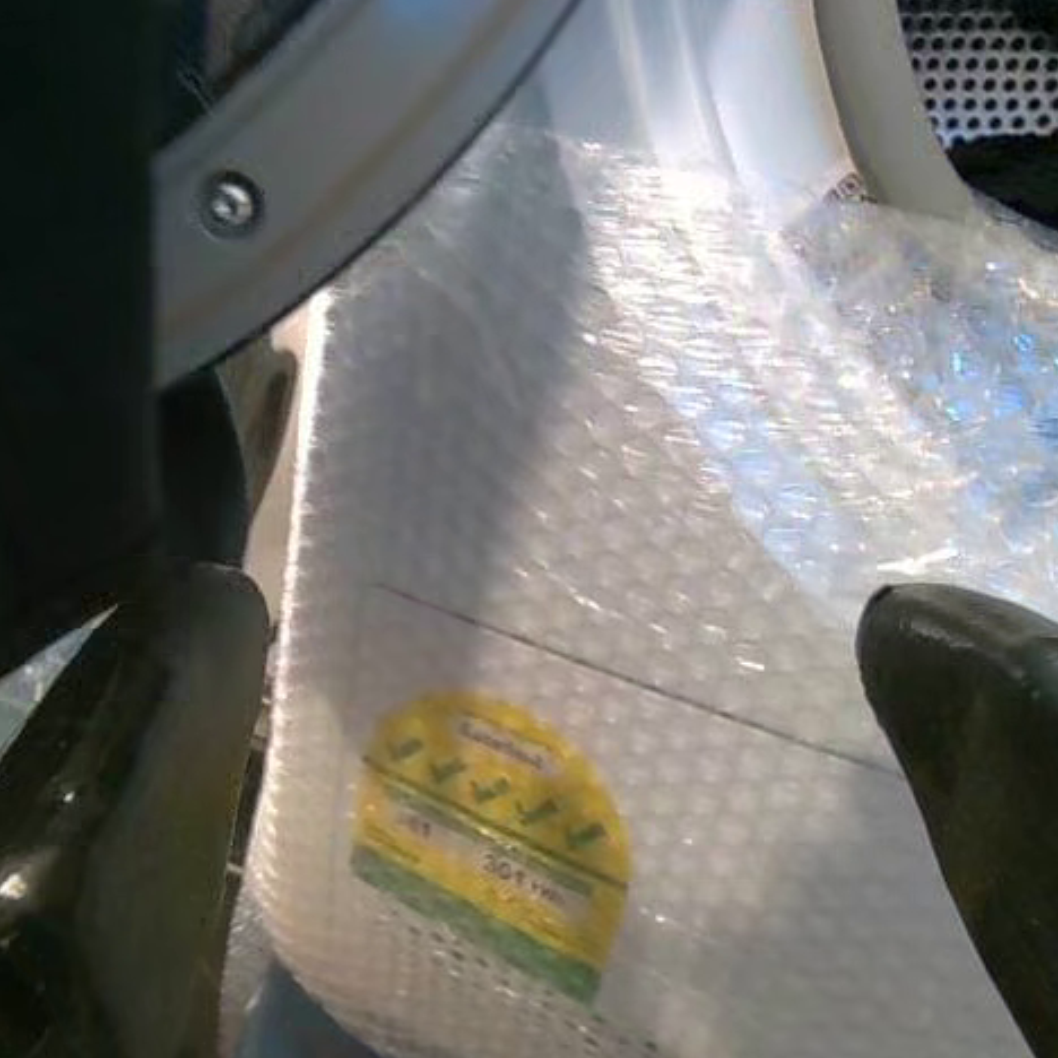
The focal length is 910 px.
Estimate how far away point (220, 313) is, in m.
0.147
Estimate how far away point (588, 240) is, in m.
0.188
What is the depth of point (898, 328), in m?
0.165
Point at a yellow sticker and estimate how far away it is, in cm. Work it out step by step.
Pixel: (491, 830)
Edge pixels: (367, 751), (628, 896)
Apparent size = √((628 − 367)² + (896 − 751)²) = 299 px
Real size ≈ 8.2 cm
Distance from the camera = focal length × real size ÷ apparent size = 910 × 8.2 ÷ 299 = 25.0 cm
